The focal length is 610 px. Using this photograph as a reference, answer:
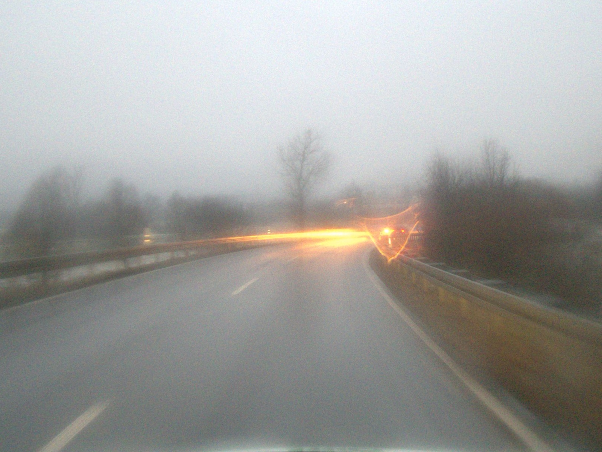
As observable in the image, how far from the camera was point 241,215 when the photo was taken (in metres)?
62.4

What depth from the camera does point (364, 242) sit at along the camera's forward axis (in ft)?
66.9

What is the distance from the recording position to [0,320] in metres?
9.59

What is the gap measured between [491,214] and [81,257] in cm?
1793

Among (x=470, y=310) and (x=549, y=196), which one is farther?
(x=549, y=196)

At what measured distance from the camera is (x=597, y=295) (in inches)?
837

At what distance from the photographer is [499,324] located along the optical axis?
8628 millimetres

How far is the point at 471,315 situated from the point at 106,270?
38.4 feet

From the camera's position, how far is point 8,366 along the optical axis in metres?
6.36

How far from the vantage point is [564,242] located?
21.1 m

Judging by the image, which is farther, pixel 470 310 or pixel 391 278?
pixel 391 278

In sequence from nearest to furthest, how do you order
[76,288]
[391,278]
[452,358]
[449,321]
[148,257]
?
[452,358] < [449,321] < [76,288] < [391,278] < [148,257]

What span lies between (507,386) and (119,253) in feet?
44.6

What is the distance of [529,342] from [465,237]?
16047 millimetres

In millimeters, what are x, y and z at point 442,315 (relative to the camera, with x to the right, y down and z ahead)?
(2550, 1530, 10972)

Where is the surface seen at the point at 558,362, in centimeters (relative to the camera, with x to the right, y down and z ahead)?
(303, 153, 714)

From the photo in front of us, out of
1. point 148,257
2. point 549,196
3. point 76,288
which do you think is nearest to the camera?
point 76,288

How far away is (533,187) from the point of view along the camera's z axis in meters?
23.6

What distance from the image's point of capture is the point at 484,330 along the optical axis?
930 centimetres

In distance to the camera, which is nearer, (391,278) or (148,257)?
(391,278)

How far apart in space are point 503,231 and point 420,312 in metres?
12.8

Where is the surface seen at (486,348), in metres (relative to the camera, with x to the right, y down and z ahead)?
(2.41, 1.52, 7.90)

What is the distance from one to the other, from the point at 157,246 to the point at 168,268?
2.95ft
